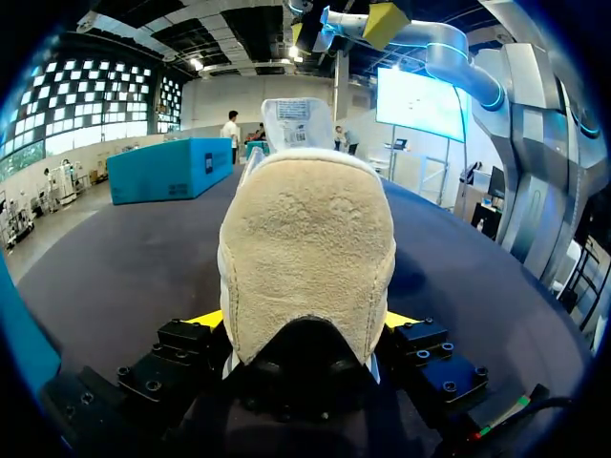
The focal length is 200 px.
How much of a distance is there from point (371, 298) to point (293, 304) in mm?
32

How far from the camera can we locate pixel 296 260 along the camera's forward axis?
0.07 m

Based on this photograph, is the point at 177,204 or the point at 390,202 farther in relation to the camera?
the point at 390,202

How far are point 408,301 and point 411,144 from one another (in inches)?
157.76

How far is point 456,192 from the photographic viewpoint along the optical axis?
8.658 feet

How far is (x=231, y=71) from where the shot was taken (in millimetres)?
4612

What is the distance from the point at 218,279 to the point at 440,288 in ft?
0.75

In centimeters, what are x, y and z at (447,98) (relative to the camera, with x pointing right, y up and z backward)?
(142.7, 134.3, -127.7)

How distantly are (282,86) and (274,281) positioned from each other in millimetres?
6918

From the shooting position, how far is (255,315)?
0.07 m

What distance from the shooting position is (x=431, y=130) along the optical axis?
1523mm

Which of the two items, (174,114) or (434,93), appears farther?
(174,114)

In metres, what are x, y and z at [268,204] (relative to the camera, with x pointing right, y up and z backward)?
(-0.013, 0.011, -0.074)

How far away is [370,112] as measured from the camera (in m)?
4.37

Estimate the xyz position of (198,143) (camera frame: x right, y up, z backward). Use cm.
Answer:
(-24.5, 21.0, -39.0)

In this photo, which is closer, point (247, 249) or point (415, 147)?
point (247, 249)

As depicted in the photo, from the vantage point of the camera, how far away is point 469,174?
6.967 feet

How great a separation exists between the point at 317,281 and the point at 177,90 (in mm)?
7944

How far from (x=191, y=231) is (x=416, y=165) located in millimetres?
3957

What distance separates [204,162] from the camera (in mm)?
442

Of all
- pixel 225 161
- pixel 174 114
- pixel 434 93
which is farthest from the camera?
pixel 174 114

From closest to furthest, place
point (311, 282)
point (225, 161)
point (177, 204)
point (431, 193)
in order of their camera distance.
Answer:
point (311, 282)
point (177, 204)
point (225, 161)
point (431, 193)

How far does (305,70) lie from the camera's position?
489.9 cm
